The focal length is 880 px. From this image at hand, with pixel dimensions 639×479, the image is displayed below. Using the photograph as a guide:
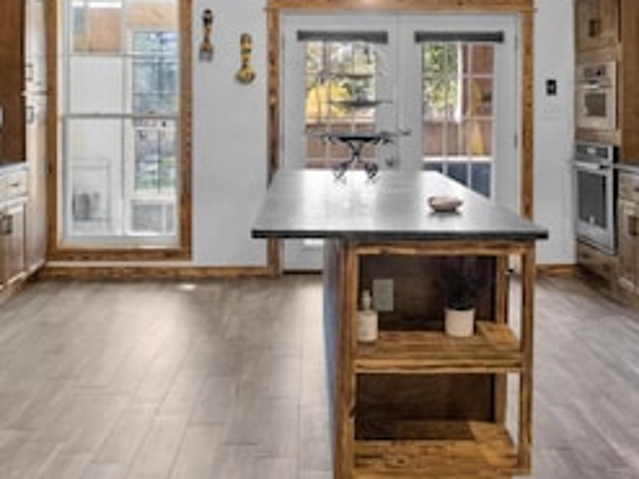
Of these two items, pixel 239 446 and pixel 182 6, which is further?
pixel 182 6

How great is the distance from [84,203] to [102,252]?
0.46m

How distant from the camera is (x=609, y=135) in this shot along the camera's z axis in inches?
235

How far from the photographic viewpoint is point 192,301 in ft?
19.6

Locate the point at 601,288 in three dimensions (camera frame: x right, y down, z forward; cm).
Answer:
(201, 33, 623)

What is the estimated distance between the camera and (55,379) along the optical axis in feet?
14.1

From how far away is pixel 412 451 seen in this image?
306 centimetres

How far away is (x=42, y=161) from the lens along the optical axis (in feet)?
21.4

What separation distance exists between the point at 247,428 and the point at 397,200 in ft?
3.60

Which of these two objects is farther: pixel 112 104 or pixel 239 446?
pixel 112 104

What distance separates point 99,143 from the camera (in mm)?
6855

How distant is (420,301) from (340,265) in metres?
0.46

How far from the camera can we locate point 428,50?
668cm

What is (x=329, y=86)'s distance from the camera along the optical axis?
673 centimetres

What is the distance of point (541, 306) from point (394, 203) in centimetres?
257

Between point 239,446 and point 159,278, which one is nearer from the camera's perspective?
point 239,446

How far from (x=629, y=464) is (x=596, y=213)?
128 inches

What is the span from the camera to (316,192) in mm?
3838

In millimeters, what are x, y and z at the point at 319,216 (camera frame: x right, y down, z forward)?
(4, -89, 3073)

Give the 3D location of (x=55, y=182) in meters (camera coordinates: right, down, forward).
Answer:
(-1.99, -0.45, 6.72)

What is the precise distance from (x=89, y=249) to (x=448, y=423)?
418 cm
